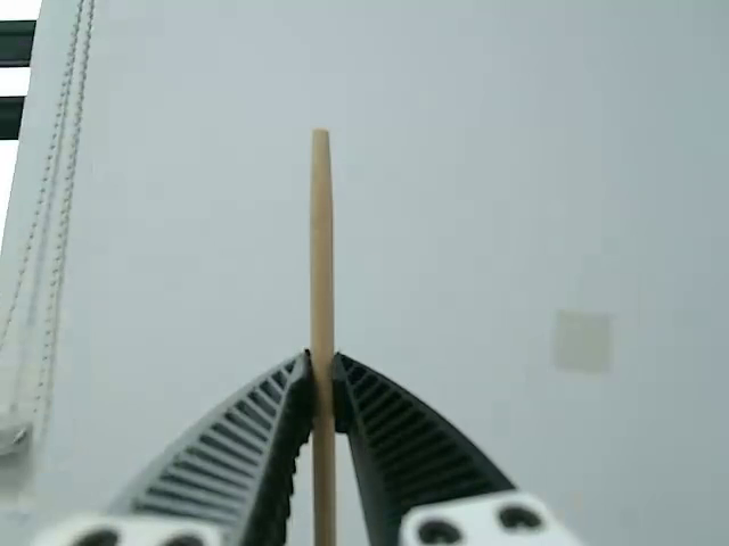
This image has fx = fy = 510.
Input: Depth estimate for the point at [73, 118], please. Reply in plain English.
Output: Estimated at 20.7 inches.
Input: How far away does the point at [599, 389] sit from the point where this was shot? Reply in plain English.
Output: Somewhere near 19.4 inches.
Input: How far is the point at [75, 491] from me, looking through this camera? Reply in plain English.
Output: Approximately 19.2 inches.
